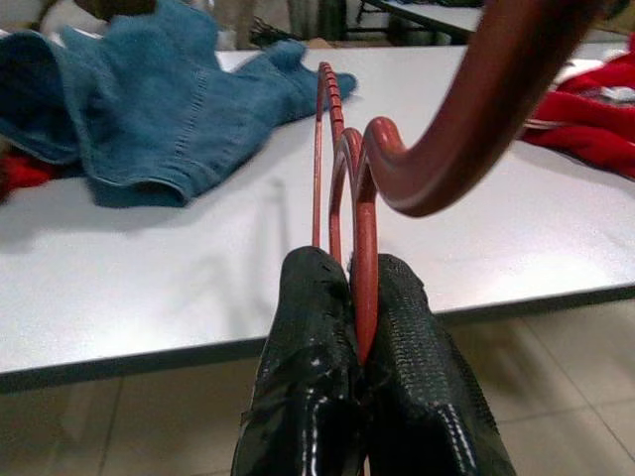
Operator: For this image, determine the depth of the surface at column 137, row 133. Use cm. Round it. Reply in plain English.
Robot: It's about 30 cm away.
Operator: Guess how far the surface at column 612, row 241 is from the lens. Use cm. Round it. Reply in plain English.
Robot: Maybe 28 cm.
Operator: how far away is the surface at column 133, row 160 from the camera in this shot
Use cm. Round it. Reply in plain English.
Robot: Close to 28 cm.
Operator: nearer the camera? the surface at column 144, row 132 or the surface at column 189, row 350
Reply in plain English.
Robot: The surface at column 189, row 350 is nearer.
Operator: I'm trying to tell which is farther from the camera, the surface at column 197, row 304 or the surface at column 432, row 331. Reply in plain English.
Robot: Looks like the surface at column 197, row 304.
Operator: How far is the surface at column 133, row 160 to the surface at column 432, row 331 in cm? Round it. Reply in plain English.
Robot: Roughly 27 cm in a straight line.
